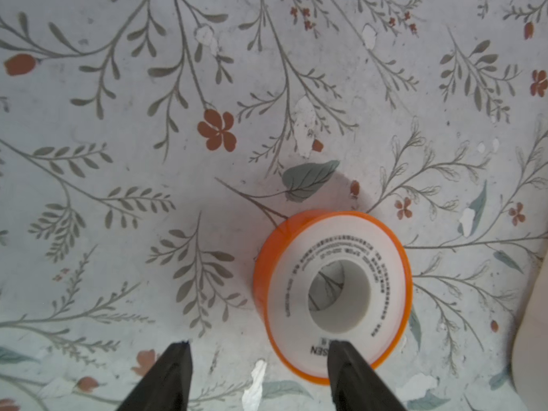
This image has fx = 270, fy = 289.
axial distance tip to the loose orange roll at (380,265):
1.3 in
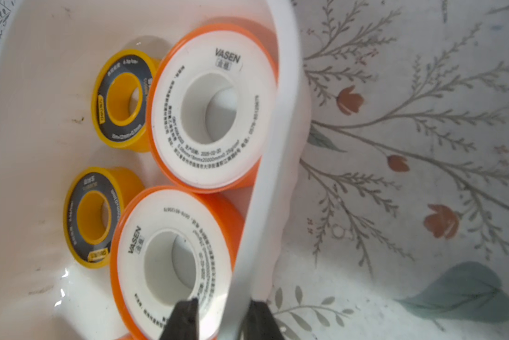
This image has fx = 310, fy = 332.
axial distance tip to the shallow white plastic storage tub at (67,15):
4.6 in
